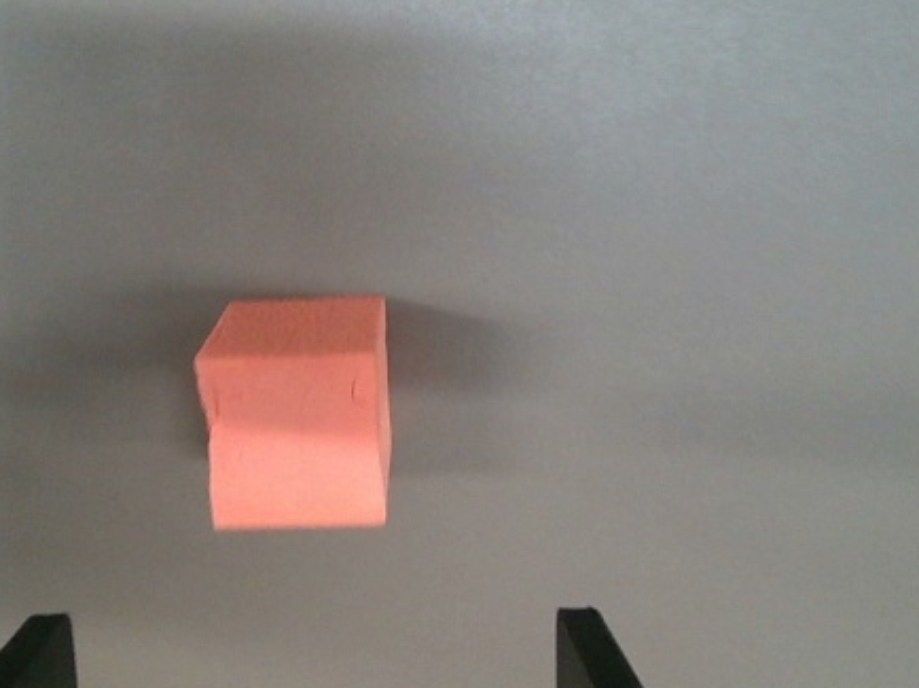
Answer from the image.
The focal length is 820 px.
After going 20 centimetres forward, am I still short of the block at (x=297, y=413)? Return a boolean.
False
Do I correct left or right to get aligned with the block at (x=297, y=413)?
left
